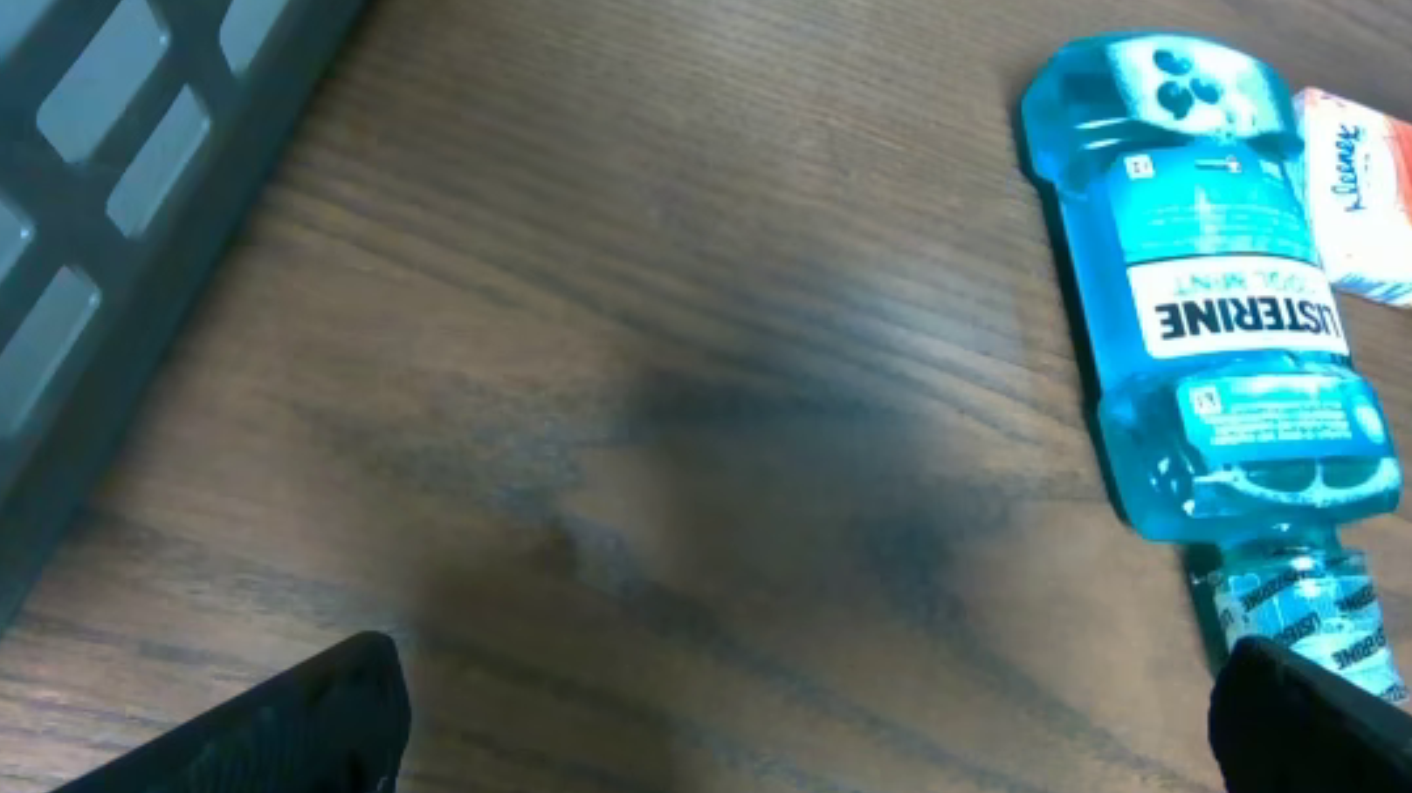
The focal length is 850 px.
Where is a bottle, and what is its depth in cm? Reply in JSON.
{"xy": [1248, 448], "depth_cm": 18.9}
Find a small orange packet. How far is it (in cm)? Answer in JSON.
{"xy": [1410, 202], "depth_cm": 24.1}
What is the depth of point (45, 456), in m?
0.150
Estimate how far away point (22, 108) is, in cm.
11.4
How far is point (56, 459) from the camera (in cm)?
15.4
